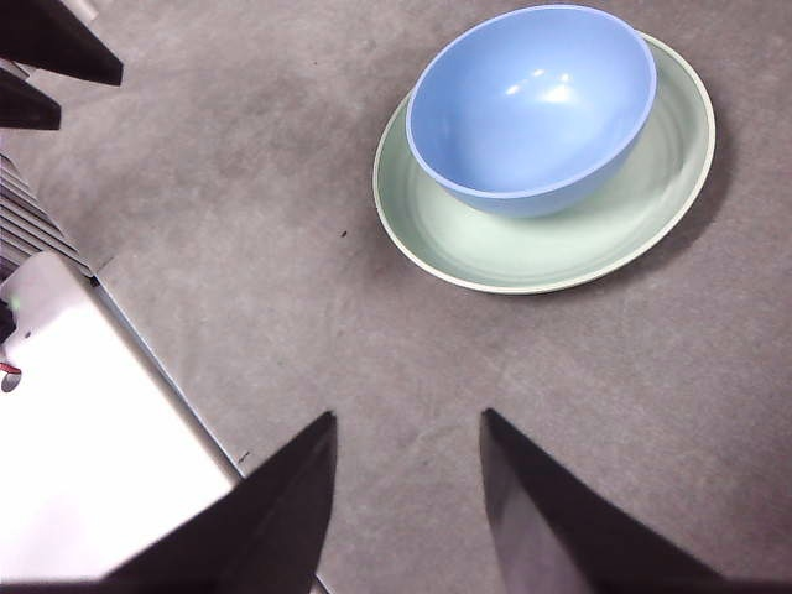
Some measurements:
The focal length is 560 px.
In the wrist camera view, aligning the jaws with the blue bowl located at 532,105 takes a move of 81 mm right and 56 mm up.
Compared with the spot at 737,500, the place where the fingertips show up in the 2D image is higher.
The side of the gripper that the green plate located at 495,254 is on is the right.
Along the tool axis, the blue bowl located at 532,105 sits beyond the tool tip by 273 mm.
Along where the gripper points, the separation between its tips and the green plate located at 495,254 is 217 mm.
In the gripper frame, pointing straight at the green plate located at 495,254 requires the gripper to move down.
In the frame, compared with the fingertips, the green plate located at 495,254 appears higher.
